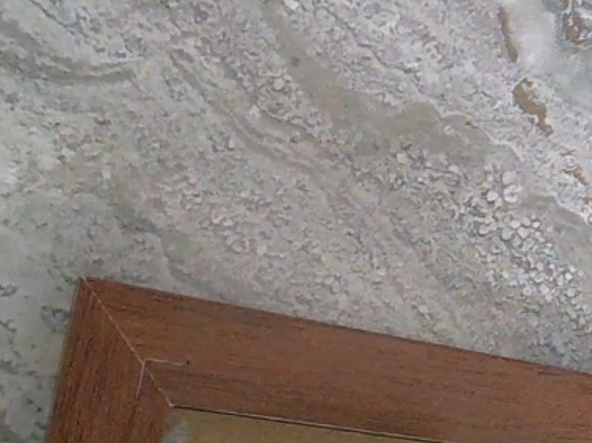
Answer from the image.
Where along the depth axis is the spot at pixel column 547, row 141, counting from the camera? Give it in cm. 12.8 cm
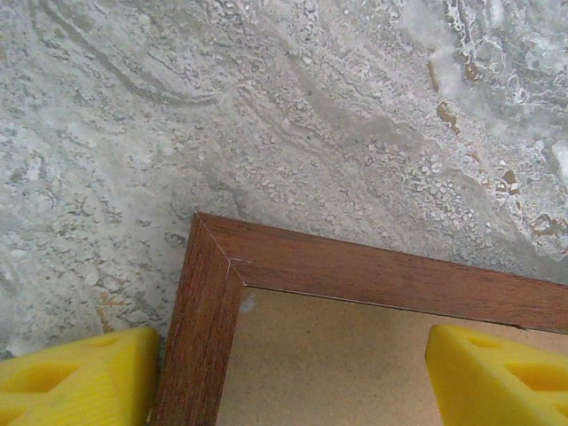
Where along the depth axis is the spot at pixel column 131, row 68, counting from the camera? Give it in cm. 9.2 cm
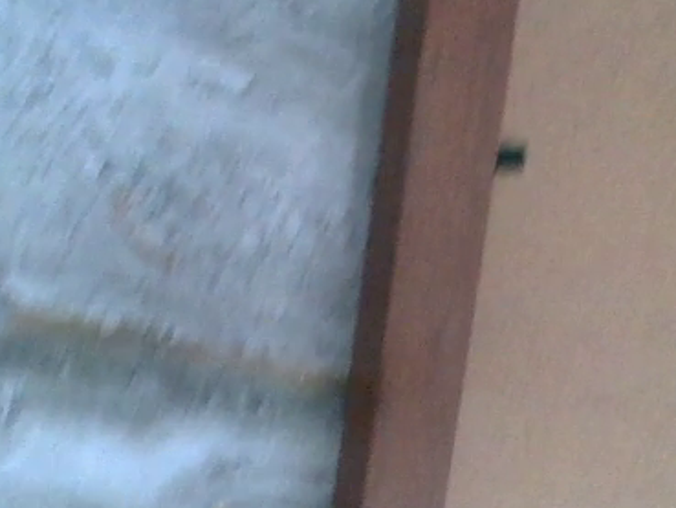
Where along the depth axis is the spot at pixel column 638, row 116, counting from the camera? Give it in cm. 14.2 cm
